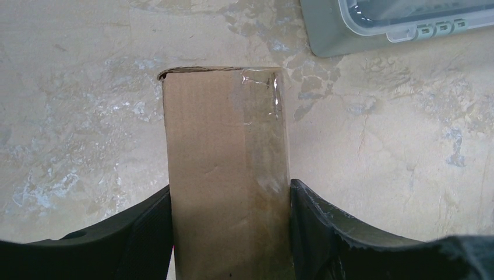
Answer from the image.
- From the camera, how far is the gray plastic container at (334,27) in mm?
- 237mm
